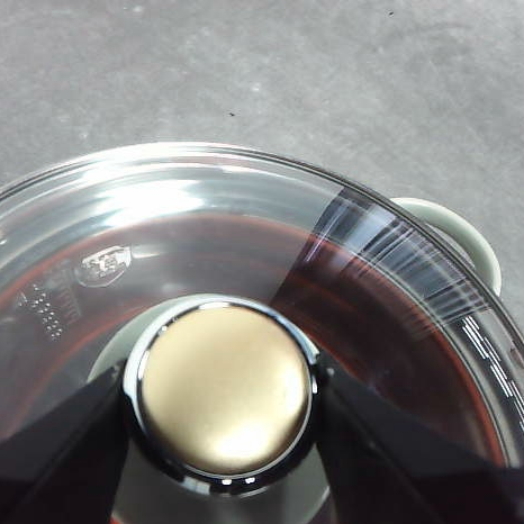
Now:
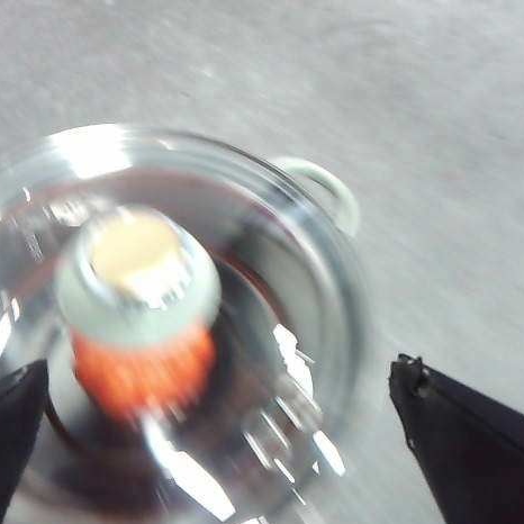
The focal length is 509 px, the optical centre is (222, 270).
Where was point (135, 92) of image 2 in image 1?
[171, 113]
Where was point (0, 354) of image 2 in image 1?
hidden
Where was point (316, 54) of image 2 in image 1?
[382, 64]
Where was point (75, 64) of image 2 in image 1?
[101, 81]
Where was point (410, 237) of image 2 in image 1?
[522, 286]
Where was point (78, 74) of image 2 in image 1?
[103, 93]
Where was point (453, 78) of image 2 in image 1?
out of view
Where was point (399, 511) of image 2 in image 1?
out of view
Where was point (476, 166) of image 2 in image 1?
out of view
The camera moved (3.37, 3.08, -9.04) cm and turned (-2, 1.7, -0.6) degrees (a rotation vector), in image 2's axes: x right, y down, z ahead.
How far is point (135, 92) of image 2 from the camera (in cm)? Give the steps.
Match in image 1: (171, 113)
Lens distortion: small
With the camera's turn undone = (171, 113) rotated by (2, -1.7, 0.6) degrees = (157, 92)
Disparity in x = 157 − 135 = 22 px
Pixels from centre = 157 − 222 = -65 px
Depth = (focal length × move right − pixels from centre × move ahead) / disparity = (509 × 3.37 − (-65) × (-9.04)) / 22 = (1715.33 − 587.6) / 22 = 1127.73 / 22 = 51.3 cm
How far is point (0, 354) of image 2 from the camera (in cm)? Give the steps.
Match in image 1: hidden, so can't triangulate
Depth ≈ 31.0 cm
